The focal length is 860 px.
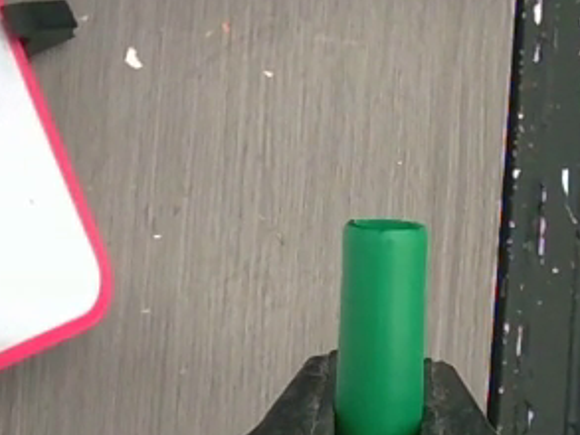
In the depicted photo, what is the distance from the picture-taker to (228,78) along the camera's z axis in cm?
42.0

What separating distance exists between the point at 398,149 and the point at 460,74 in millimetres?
54

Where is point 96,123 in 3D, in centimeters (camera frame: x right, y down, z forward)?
(-8.7, -4.2, 40.6)

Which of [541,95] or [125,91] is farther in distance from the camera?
[541,95]

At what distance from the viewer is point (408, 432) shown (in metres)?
0.108

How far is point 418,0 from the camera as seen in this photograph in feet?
1.459

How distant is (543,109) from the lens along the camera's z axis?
453 millimetres

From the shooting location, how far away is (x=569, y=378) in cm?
43.9

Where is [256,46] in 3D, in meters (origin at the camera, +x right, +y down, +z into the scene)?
(-0.015, -0.082, 0.425)

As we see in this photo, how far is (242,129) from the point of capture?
41.9 centimetres

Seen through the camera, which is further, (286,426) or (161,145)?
(161,145)

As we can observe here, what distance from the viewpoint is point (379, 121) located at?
1.423ft

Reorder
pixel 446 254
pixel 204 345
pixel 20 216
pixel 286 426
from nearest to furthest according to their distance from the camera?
pixel 286 426
pixel 20 216
pixel 204 345
pixel 446 254

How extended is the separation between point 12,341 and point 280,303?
0.131 meters

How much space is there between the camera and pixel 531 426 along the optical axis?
0.433m

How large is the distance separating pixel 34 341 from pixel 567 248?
27.2 centimetres

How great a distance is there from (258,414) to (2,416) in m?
0.113

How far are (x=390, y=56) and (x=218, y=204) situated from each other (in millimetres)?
117

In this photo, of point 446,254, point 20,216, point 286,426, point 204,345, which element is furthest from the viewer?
point 446,254

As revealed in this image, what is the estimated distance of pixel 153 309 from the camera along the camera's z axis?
40.2cm

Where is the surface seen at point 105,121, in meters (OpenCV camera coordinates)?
(-0.082, -0.043, 0.406)

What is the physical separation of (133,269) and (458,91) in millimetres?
187
